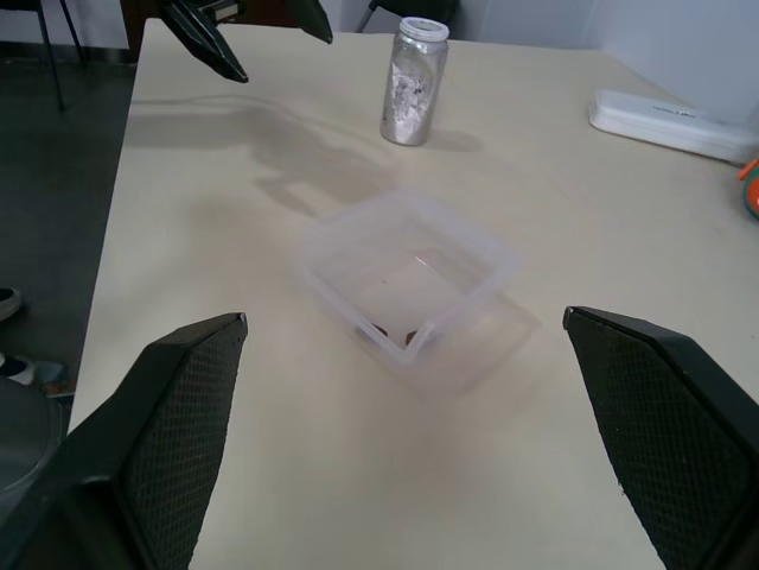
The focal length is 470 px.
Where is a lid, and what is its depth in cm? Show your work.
Pixel: (420, 29)
Edges: (400, 26), (448, 32)
Size in the image = sqrt((448 - 400)^2 + (32 - 26)^2) = 48 px
Physical size: about 4.5 cm
Depth = focal length * physical size / size in the image = 470 * 4.5 / 48 = 44.1 cm
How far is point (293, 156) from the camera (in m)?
0.446
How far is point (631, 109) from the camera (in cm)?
60.3
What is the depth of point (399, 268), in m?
0.347
